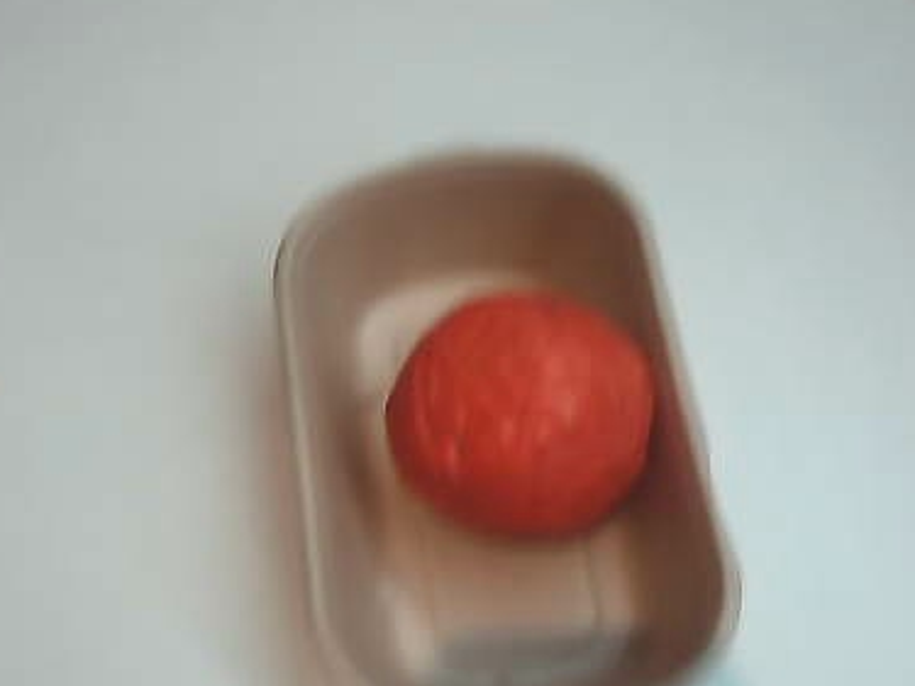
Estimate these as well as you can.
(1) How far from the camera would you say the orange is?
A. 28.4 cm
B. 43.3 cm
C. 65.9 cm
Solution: A.
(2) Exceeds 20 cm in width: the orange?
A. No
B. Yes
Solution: A.
